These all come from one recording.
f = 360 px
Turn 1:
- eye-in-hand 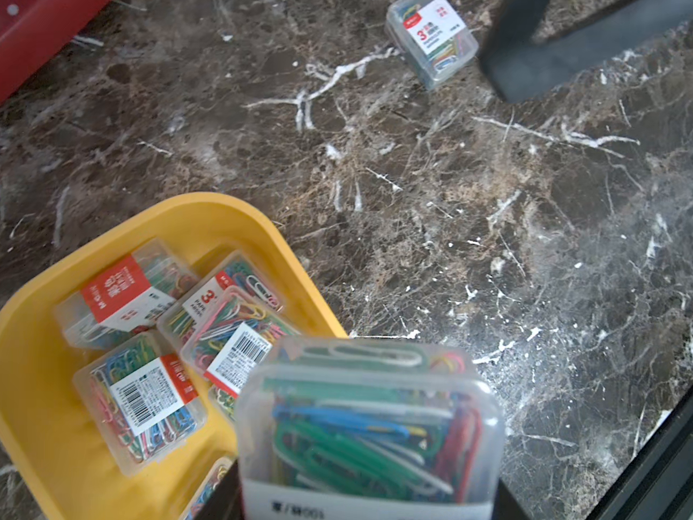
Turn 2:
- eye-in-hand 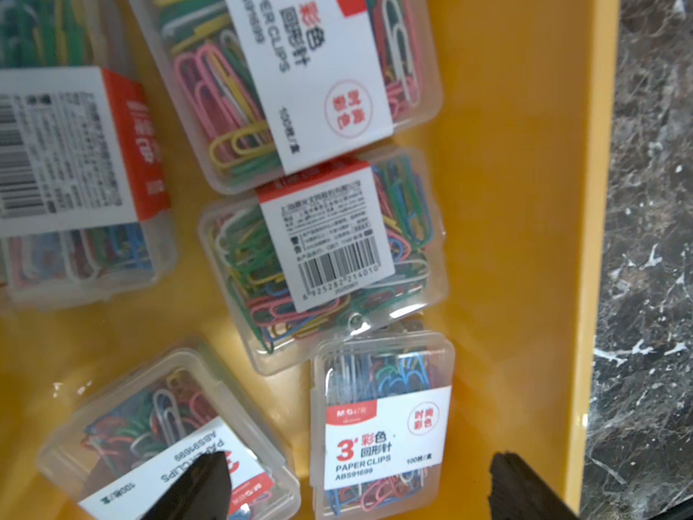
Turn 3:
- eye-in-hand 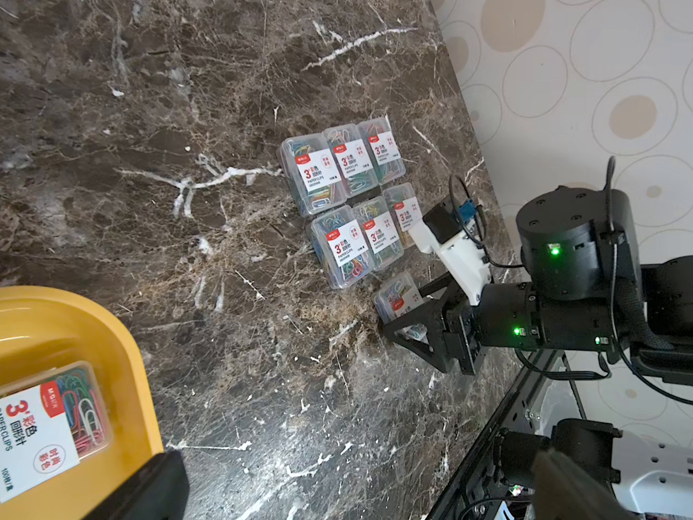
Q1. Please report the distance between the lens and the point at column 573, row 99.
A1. 581mm

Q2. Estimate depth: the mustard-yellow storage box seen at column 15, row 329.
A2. 209mm

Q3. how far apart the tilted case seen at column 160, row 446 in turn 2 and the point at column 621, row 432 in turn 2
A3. 243mm

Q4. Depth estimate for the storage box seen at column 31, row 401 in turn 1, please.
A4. 195mm

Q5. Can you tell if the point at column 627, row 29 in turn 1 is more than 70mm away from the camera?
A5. Yep

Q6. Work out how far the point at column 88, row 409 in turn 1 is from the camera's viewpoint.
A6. 218mm

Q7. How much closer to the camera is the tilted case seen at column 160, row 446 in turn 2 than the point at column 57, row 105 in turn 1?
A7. 163mm

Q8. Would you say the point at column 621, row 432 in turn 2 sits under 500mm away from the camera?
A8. Yep

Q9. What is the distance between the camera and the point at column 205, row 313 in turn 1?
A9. 222mm

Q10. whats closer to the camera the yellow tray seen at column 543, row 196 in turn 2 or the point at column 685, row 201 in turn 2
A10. The yellow tray seen at column 543, row 196 in turn 2

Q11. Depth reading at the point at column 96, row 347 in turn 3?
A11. 215mm

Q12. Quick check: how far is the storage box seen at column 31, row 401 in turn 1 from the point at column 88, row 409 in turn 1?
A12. 30mm

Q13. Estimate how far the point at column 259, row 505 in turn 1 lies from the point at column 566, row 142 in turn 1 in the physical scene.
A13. 374mm

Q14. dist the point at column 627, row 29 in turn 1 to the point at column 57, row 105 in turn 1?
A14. 340mm

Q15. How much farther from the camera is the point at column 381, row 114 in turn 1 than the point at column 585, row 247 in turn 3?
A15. 72mm

